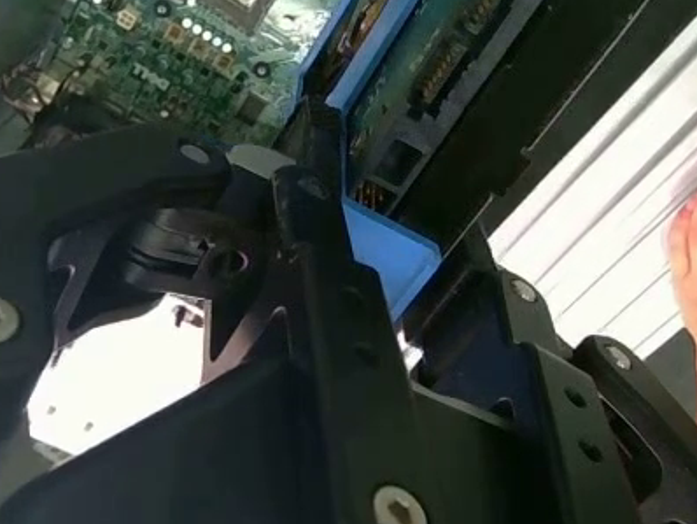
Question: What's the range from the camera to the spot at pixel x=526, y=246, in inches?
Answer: 22.0 inches.

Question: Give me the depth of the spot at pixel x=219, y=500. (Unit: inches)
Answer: 2.7 inches.

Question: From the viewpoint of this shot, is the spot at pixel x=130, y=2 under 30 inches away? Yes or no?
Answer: Yes.

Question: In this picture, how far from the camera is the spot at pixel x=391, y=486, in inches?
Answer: 2.8 inches.

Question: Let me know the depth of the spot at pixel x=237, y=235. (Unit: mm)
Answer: 115 millimetres.

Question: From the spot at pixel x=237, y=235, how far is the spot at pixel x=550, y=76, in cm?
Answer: 6.1 centimetres.

